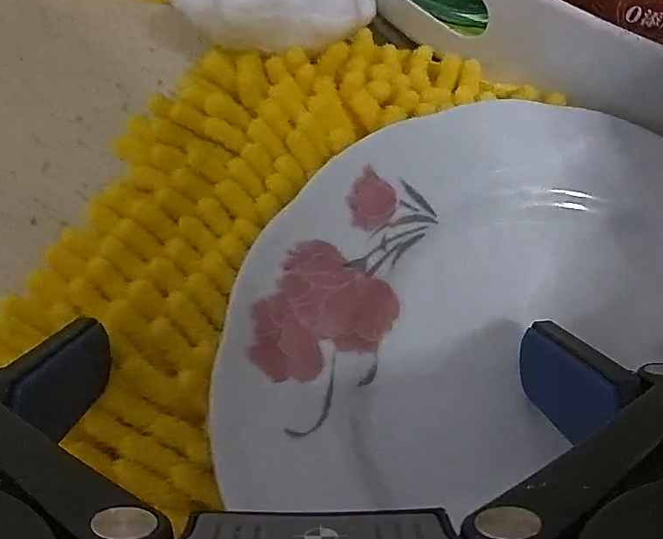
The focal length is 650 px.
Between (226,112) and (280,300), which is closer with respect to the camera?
(280,300)

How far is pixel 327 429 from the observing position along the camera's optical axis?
0.469 feet

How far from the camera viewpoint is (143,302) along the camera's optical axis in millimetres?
158

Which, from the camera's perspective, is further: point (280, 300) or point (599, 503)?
point (280, 300)

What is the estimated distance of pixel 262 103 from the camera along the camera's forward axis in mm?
193

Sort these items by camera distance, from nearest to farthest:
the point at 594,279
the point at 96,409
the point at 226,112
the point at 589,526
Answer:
the point at 589,526 < the point at 96,409 < the point at 594,279 < the point at 226,112

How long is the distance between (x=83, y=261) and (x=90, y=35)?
12.4cm

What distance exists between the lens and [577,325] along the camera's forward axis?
0.540ft

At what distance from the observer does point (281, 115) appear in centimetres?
19.1

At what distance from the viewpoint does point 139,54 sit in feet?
0.773

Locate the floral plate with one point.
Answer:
(496, 271)

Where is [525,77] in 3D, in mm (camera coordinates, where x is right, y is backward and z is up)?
(64, -201, 61)

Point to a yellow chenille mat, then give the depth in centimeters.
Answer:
(165, 218), 17.3 centimeters

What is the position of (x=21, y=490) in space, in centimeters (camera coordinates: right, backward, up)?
(-3.6, -6.8, -2.7)

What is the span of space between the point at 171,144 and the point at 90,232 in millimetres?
38

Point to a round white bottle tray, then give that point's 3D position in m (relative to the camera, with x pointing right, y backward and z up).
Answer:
(627, 77), at (0.092, -0.181, 0.057)

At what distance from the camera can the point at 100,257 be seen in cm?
16.4

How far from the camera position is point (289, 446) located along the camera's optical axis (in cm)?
13.8

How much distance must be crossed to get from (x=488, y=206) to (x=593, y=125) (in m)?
0.046
